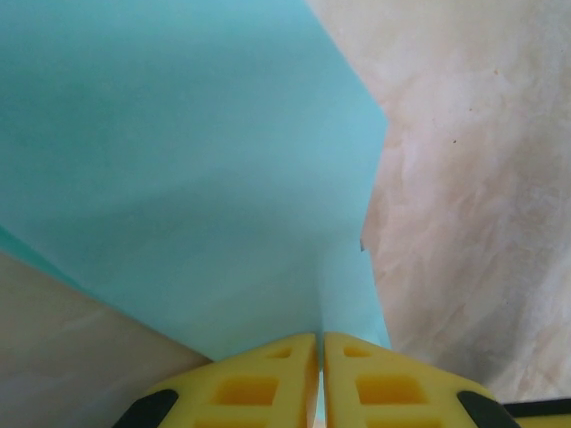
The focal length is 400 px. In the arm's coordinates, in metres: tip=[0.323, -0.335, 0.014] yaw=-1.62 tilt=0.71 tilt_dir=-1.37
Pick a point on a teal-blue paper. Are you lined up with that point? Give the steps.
Teal-blue paper: pixel (192, 135)
Where the gripper would land, going straight down: (315, 348)
Gap right in the picture ≈ -0.026 m
Gap up in the picture ≈ 0.052 m
Picture right, in the arm's axes = (cos(yaw), sin(yaw)) = (cos(-1.62), sin(-1.62)) = (-0.049, -0.999)
Picture up, in the arm's axes = (-sin(yaw), cos(yaw)) = (0.999, -0.049)
Move = gap right * picture right + gap up * picture up = -0.026 * (-0.049, -0.999) + 0.052 * (0.999, -0.049) = (0.053, 0.023) m
New position = tip + move = (0.323, -0.335) + (0.053, 0.023) = (0.376, -0.312) m
Length of the move = sqrt(0.053^2 + 0.023^2) = 0.058 m
Lined up (within 0.02 m)? 0.058 >= 0.02, so no
